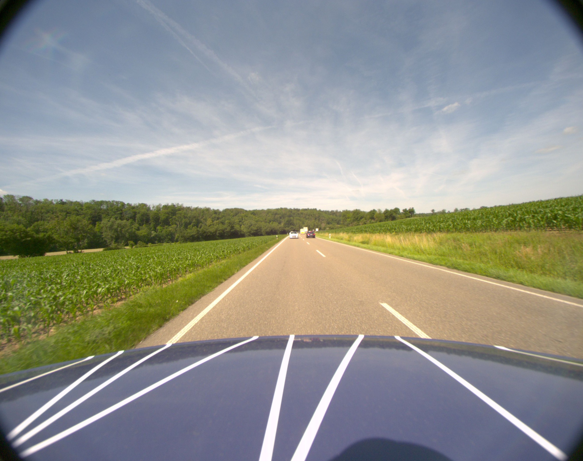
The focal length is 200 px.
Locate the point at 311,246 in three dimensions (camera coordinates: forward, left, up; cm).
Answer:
(2089, -193, -141)

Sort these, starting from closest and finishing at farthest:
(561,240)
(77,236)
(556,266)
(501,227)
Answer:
(556,266) < (561,240) < (501,227) < (77,236)

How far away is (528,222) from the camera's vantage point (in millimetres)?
10982

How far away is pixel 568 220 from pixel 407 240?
7.99m

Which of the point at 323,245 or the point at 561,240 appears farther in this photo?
the point at 323,245

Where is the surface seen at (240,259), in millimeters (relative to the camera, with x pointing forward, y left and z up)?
(11990, 3049, -1564)

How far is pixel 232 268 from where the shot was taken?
8.90m

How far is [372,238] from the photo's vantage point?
23.3 m

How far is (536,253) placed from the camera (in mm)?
7723

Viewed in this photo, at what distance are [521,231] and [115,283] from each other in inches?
727

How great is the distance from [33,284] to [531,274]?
1962cm

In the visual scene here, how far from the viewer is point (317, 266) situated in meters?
9.29

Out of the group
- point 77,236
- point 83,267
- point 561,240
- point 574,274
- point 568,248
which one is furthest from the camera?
point 77,236

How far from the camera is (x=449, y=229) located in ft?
49.3

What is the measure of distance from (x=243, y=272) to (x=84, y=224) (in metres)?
93.5

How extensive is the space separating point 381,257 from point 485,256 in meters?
4.50

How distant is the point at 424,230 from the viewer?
1764 cm

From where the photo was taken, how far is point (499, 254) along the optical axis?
8540 millimetres

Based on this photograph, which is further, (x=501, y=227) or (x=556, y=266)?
(x=501, y=227)

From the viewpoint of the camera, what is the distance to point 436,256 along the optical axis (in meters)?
11.1

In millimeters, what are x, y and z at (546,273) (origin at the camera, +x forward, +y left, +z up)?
(6528, -8093, -1284)

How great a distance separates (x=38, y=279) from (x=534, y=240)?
74.4 feet

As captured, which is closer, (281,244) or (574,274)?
(574,274)
